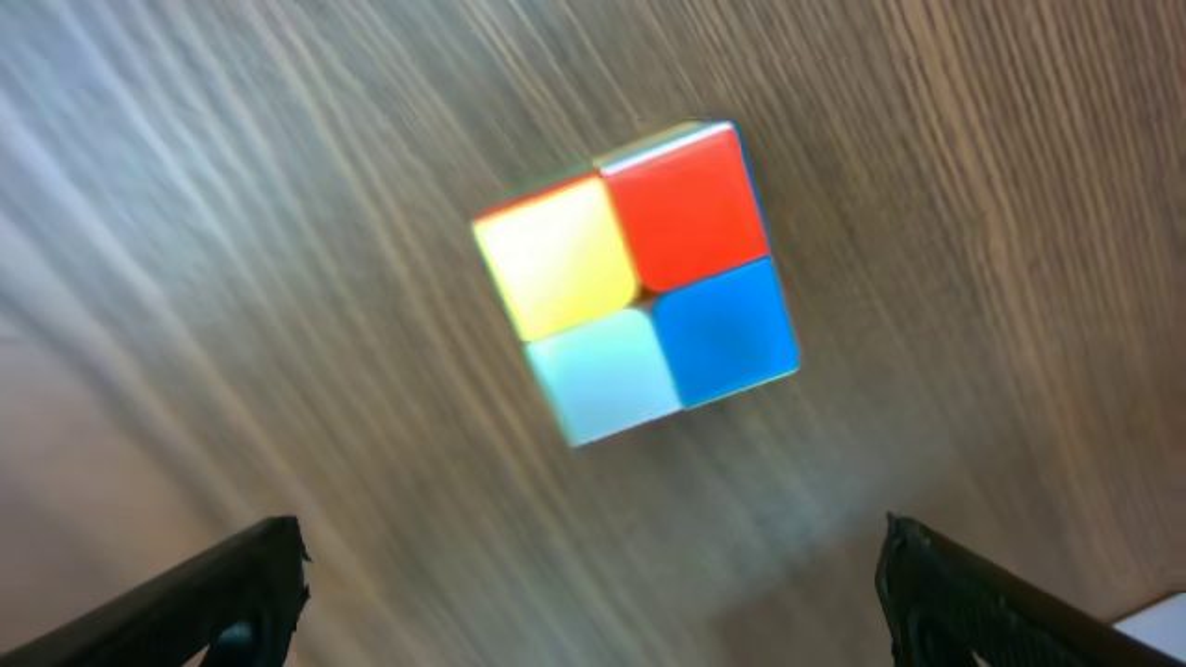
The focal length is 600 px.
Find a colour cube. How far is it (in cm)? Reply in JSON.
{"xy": [627, 251], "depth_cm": 11.1}
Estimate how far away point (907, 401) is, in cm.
17.9
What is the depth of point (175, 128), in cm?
14.9
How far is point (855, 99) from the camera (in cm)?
15.2
